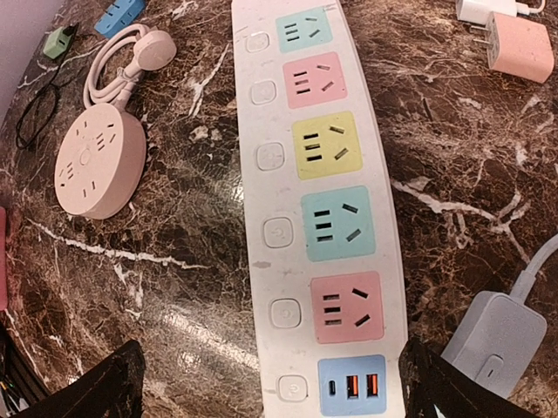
Prompt: Viewed from the camera, which direction does the white power strip move if it trades places with the white plug adapter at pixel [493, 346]: right or left? Format: JSON
Response: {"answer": "right"}

Prompt: Should someone behind the camera, looking the same way, grab the white plug adapter with their left or right hand if they want to reach across their body? Format: JSON
Response: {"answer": "left"}

Prompt: If this photo were flipped upside down, would the white plug adapter appear below the white power strip? Format: JSON
Response: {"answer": "no"}

Prompt: If the photo were read like a map with north at the top, which of the white power strip or the white plug adapter would be further north? Format: JSON
Response: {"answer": "the white power strip"}

